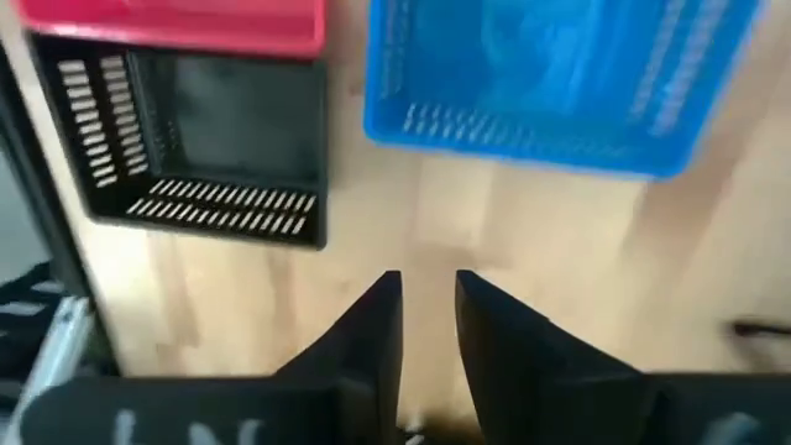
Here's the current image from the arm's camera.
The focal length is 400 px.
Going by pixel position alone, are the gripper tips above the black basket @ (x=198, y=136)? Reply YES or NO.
NO
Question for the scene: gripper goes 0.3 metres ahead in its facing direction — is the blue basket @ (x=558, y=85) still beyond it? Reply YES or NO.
NO
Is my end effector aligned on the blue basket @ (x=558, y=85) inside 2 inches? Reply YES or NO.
NO
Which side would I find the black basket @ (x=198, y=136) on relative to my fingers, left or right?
left
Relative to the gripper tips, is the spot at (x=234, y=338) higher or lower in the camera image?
lower
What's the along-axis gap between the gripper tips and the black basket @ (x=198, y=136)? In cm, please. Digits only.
18.0
